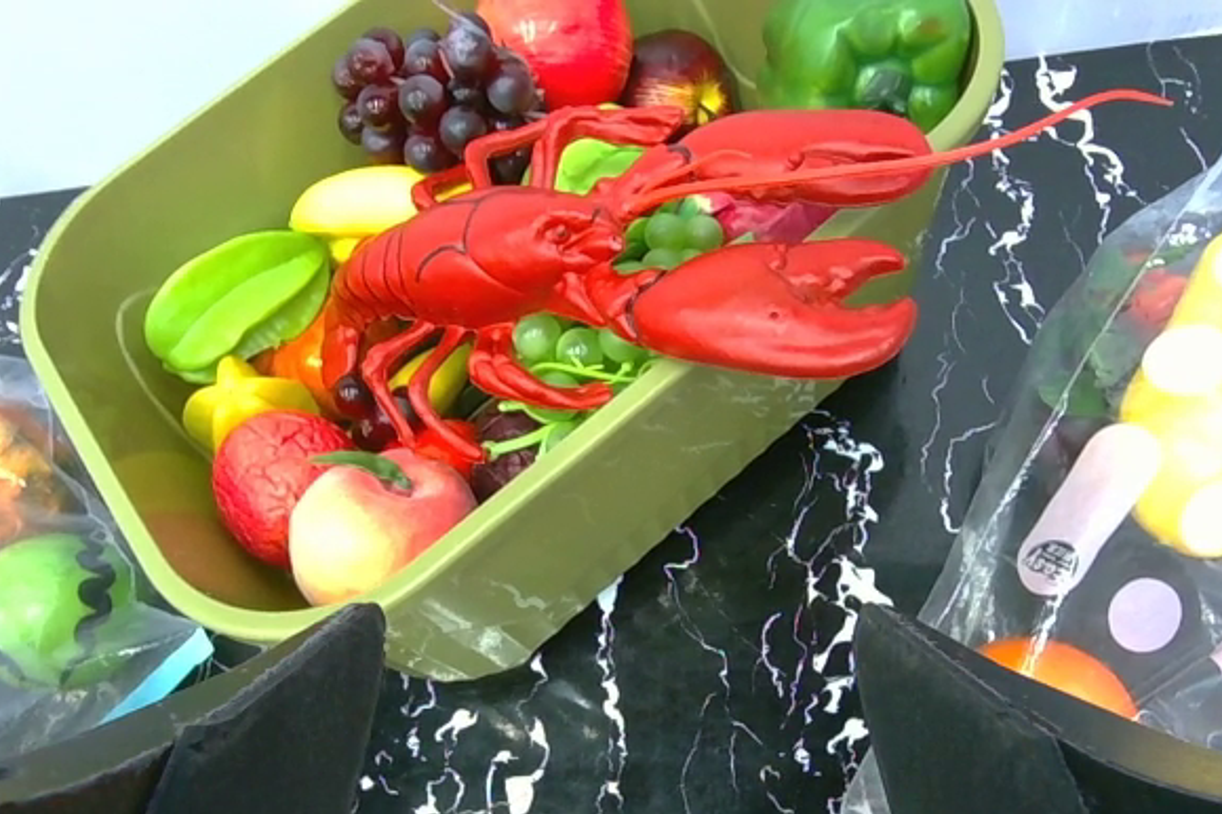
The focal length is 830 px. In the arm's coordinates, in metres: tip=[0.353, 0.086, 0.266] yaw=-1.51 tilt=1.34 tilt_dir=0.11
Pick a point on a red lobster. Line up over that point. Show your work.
Red lobster: at (494, 254)
Going straight down, the gripper lands at: (739, 803)
Error right in the picture: about -0.057 m
Error up in the picture: about 0.161 m
Picture right, in the arm's axes = (cos(yaw), sin(yaw)) = (cos(-1.51), sin(-1.51)) = (0.061, -0.998)
Picture up, in the arm's axes = (-sin(yaw), cos(yaw)) = (0.998, 0.061)
Move = error right * picture right + error up * picture up = -0.057 * (0.061, -0.998) + 0.161 * (0.998, 0.061) = (0.157, 0.067) m
New position = tip + move = (0.353, 0.086) + (0.157, 0.067) = (0.510, 0.153) m
Length of the move = sqrt(0.157^2 + 0.067^2) = 0.171 m
Already lined up (within 0.02 m)? 0.171 >= 0.02, so no
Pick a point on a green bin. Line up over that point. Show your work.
Green bin: at (483, 599)
Going straight down, the gripper lands at: (739, 803)
Error right in the picture: about -0.080 m
Error up in the picture: about 0.060 m
Picture right, in the arm's axes = (cos(yaw), sin(yaw)) = (cos(-1.51), sin(-1.51)) = (0.061, -0.998)
Picture up, in the arm's axes = (-sin(yaw), cos(yaw)) = (0.998, 0.061)
Move = error right * picture right + error up * picture up = -0.080 * (0.061, -0.998) + 0.060 * (0.998, 0.061) = (0.055, 0.084) m
New position = tip + move = (0.353, 0.086) + (0.055, 0.084) = (0.408, 0.170) m
Length of the move = sqrt(0.055^2 + 0.084^2) = 0.100 m
Already lined up (within 0.02 m)? 0.100 >= 0.02, so no
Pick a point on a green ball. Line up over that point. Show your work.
Green ball: at (53, 599)
Going straight down, the gripper lands at: (739, 803)
Error right in the picture: about -0.322 m
Error up in the picture: about 0.095 m
Picture right, in the arm's axes = (cos(yaw), sin(yaw)) = (cos(-1.51), sin(-1.51)) = (0.061, -0.998)
Picture up, in the arm's axes = (-sin(yaw), cos(yaw)) = (0.998, 0.061)
Move = error right * picture right + error up * picture up = -0.322 * (0.061, -0.998) + 0.095 * (0.998, 0.061) = (0.075, 0.327) m
New position = tip + move = (0.353, 0.086) + (0.075, 0.327) = (0.428, 0.413) m
Length of the move = sqrt(0.075^2 + 0.327^2) = 0.335 m
Already lined up (within 0.02 m)? 0.335 >= 0.02, so no
